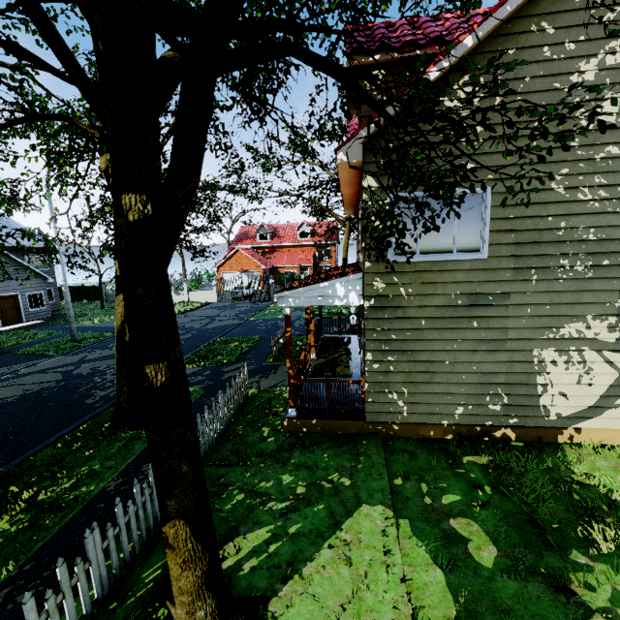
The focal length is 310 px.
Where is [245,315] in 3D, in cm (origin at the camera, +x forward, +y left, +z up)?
(2503, 520, -43)

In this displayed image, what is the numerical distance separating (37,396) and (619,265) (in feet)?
55.6

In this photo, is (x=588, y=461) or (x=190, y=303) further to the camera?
(x=190, y=303)

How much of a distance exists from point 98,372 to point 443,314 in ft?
45.1

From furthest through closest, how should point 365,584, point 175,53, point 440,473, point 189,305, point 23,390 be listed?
point 189,305
point 23,390
point 440,473
point 365,584
point 175,53

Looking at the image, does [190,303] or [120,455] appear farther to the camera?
[190,303]

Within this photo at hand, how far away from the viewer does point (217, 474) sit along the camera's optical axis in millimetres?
6395

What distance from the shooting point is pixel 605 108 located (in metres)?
5.67

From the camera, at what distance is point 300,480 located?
6012 mm

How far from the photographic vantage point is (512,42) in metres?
5.67

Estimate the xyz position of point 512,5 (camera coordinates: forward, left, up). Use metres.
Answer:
(5.36, -3.51, 5.27)

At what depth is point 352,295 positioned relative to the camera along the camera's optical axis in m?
6.91

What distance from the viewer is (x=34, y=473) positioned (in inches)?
265

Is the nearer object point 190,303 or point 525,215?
point 525,215

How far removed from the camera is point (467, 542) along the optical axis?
4.63 meters

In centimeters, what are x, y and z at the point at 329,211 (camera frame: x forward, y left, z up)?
(2925, -187, 928)

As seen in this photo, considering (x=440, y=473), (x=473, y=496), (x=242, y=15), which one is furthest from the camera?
(x=242, y=15)

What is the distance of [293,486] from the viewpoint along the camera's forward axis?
587 centimetres

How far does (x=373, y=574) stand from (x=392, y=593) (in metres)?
0.31

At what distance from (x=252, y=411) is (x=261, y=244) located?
3908 cm

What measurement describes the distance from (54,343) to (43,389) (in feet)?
25.0

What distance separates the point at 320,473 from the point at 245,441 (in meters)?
2.18

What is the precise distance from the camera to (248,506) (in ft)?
17.5
